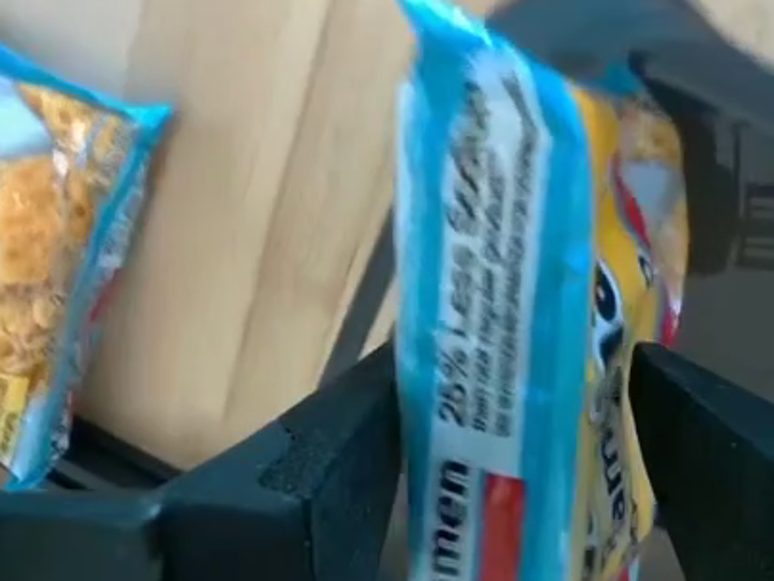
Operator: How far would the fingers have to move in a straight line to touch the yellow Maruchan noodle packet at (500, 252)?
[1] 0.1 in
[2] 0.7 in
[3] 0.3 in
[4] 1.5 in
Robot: 4
